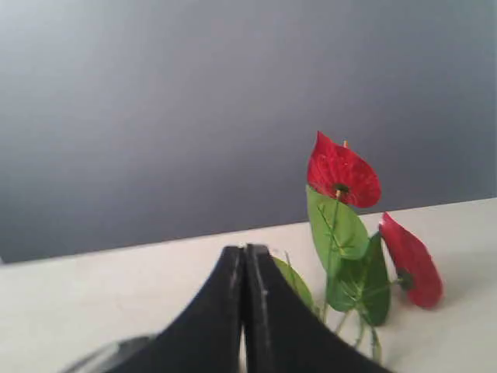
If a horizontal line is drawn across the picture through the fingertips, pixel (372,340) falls below it.
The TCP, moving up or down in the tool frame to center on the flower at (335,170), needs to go 96 mm down.
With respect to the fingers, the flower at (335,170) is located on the right.
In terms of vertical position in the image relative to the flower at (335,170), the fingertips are further down.
